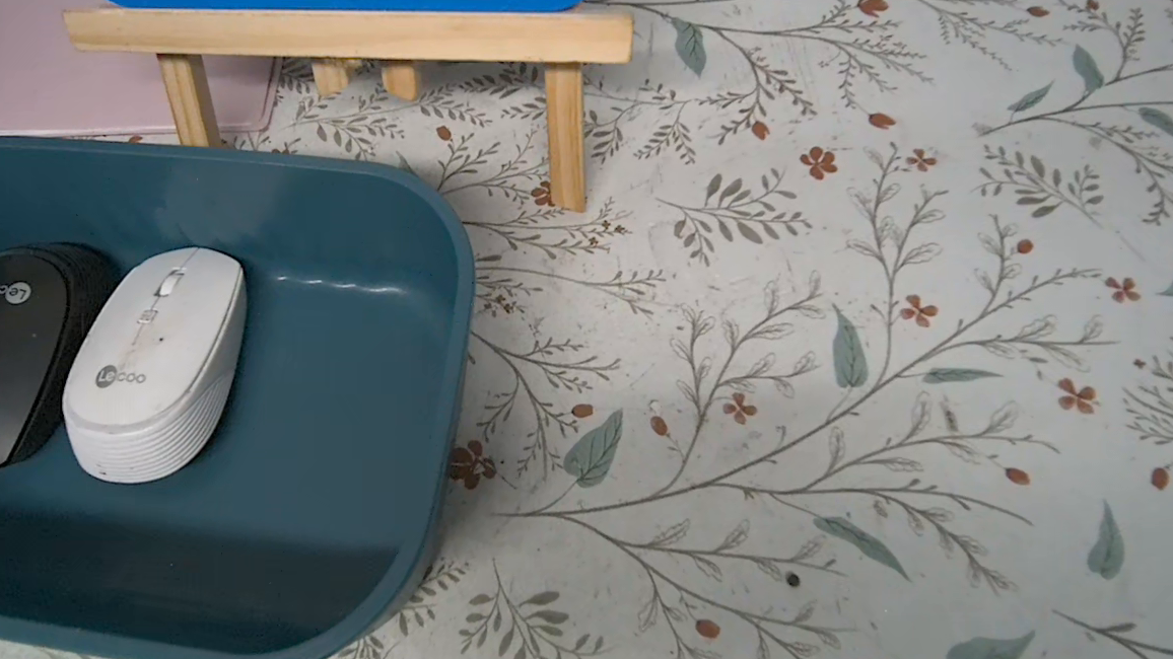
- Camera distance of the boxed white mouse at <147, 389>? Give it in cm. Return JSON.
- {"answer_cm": 25.9}
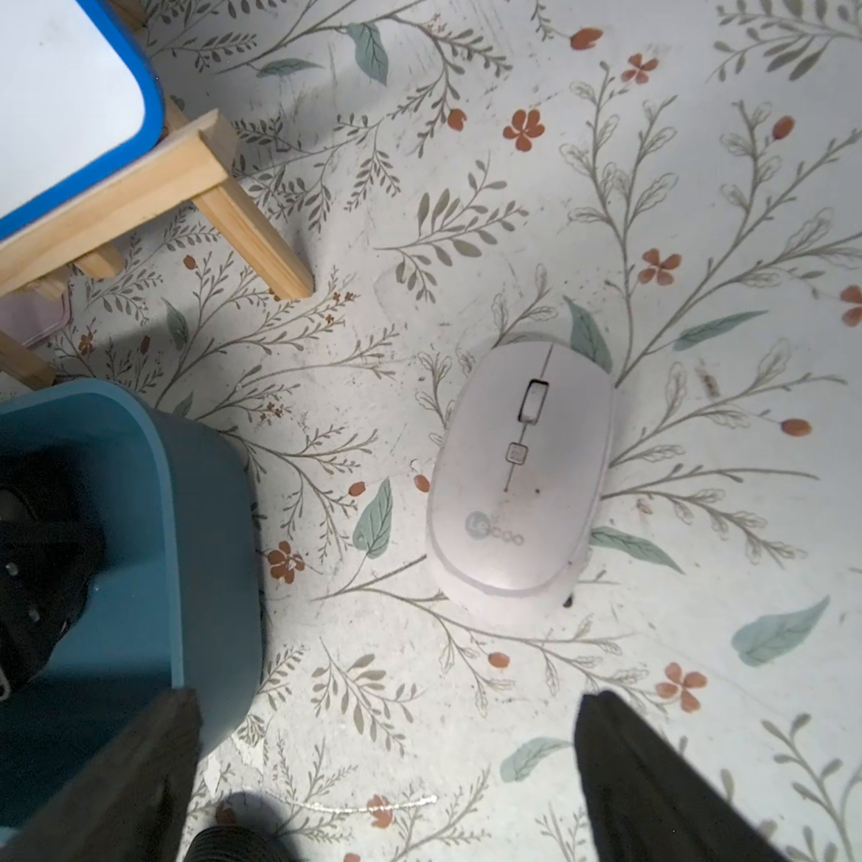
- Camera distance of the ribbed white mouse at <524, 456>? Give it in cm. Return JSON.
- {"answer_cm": 17.4}
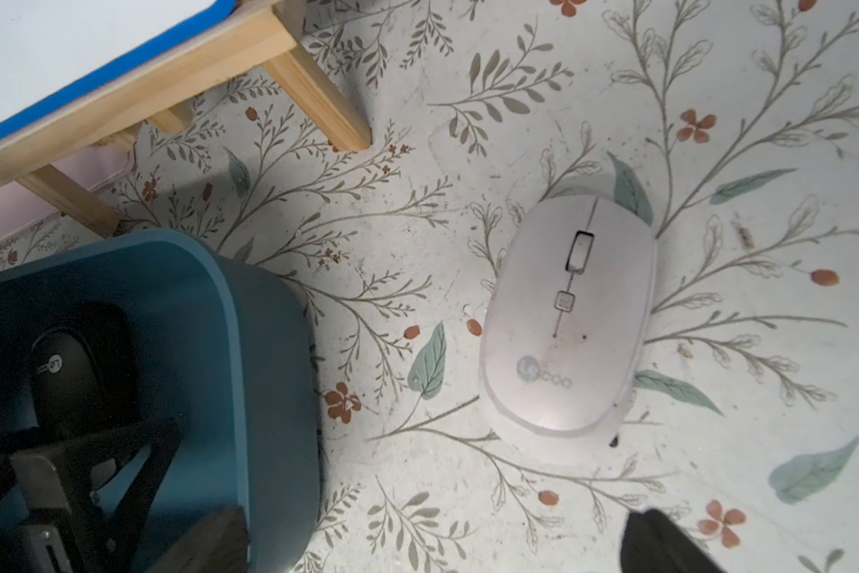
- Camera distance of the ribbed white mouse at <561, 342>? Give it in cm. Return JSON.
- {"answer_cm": 18.2}
